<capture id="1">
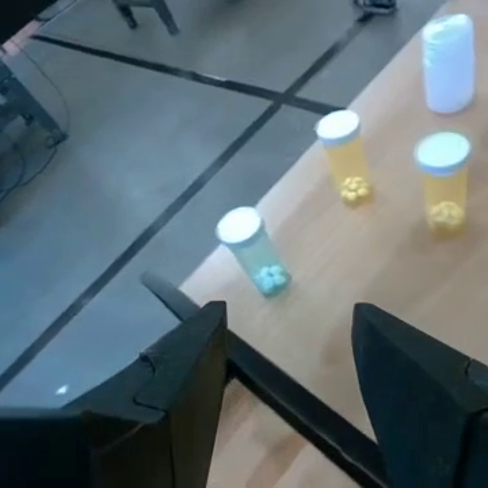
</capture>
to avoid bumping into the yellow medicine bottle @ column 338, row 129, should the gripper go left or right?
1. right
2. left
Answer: 2
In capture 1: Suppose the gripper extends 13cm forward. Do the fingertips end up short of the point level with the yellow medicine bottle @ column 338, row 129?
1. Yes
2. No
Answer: 1
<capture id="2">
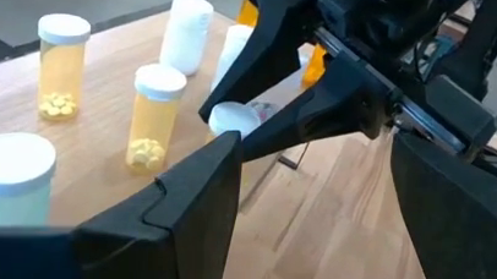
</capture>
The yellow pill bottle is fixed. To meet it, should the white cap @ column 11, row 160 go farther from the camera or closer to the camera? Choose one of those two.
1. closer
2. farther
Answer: 2
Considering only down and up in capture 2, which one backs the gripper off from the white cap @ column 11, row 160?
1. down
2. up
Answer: 2
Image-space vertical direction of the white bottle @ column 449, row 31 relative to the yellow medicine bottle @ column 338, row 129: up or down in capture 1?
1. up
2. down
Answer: 1
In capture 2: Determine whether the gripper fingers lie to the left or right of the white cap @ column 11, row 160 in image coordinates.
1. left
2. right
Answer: 2
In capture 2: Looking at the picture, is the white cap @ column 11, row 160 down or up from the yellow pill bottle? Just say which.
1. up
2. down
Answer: 2
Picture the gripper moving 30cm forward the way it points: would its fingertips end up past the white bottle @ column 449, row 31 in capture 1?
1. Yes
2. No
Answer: 1
